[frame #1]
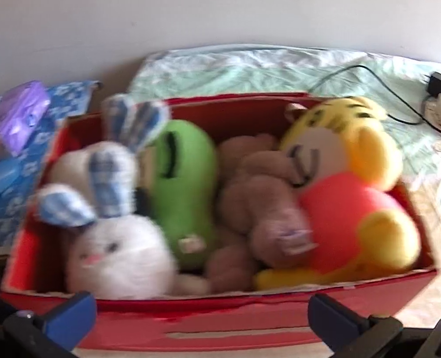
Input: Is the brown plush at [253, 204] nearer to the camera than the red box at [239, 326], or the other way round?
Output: red box
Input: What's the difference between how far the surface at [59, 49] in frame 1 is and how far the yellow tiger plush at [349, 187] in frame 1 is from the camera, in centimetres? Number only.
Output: 42.0
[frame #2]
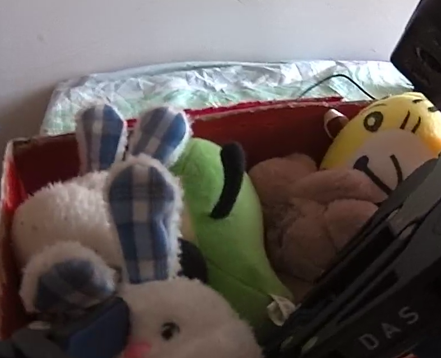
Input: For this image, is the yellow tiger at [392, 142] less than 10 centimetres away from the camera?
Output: No.
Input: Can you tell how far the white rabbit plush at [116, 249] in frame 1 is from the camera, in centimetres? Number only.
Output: 19.5
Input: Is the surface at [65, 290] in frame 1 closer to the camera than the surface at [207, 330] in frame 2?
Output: No.
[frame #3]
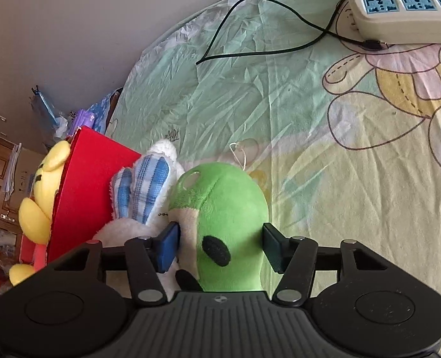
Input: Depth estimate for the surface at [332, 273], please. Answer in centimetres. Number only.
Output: 13.2
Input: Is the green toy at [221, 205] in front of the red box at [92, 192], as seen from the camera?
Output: Yes.
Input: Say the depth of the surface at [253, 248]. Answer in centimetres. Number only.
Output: 11.6
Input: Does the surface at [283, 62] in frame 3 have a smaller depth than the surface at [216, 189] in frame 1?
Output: Yes.
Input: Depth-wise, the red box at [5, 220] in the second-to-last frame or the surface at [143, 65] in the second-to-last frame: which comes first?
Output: red box at [5, 220] in the second-to-last frame
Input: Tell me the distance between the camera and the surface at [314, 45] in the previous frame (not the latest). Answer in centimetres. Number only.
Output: 67.7
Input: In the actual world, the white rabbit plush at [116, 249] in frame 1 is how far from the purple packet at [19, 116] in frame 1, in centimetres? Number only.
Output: 42.1
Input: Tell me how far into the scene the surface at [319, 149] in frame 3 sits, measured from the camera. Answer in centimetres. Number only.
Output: 17.8
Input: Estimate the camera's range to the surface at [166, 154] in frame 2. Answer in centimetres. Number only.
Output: 21.6
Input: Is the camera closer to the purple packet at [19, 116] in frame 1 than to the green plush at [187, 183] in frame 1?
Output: No.
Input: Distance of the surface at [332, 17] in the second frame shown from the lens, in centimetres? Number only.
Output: 65.5
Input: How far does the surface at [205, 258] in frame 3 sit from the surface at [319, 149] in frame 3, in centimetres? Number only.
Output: 12.6
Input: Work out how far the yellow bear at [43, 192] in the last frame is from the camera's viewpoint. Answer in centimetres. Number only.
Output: 16.8
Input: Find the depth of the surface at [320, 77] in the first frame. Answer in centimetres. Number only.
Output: 54.9
